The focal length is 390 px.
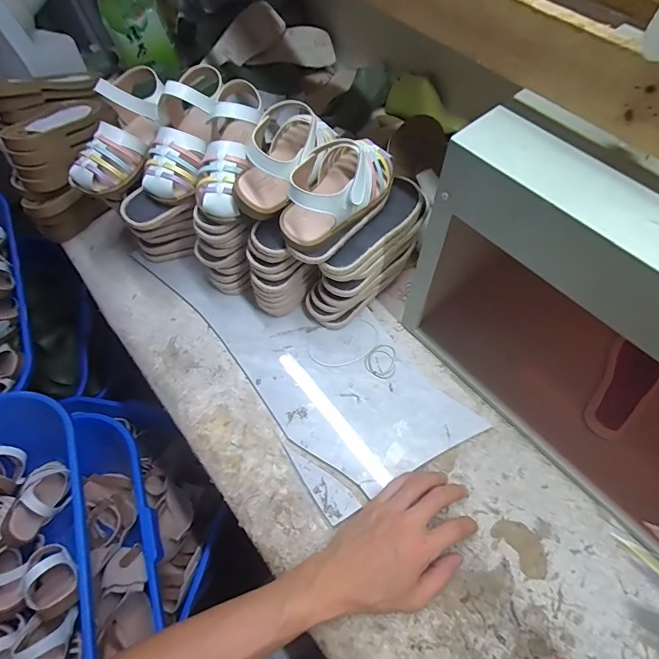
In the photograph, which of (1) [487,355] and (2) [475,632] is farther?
(1) [487,355]

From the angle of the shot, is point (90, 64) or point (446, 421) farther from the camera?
point (90, 64)

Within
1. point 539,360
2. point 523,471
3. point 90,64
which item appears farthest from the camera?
point 90,64

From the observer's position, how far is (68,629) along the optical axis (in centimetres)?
52.5

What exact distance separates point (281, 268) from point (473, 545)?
350 millimetres

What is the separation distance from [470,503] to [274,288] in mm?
315

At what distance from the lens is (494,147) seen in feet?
0.898

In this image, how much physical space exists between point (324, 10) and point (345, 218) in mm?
551

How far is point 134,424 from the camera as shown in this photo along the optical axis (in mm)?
843

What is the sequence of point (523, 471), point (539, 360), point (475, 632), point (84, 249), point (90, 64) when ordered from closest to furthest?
point (475, 632) < point (523, 471) < point (539, 360) < point (84, 249) < point (90, 64)

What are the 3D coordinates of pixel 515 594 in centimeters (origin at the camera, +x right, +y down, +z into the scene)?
(17.7, 25.2, 37.3)

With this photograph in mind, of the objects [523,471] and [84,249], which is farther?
[84,249]

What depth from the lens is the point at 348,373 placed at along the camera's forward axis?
47.5 centimetres

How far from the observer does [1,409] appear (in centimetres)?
66.8

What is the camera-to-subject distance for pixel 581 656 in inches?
13.78

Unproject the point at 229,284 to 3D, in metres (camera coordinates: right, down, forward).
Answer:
(-0.130, -0.058, 0.510)

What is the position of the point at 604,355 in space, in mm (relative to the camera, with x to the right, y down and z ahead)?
(317, 30, 453)

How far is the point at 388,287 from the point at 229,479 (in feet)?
1.005

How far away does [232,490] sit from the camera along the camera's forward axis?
0.416 m

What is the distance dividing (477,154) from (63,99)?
60.6cm

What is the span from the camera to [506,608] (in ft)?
1.208

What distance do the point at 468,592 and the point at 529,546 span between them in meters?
0.077

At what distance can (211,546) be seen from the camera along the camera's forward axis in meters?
0.676
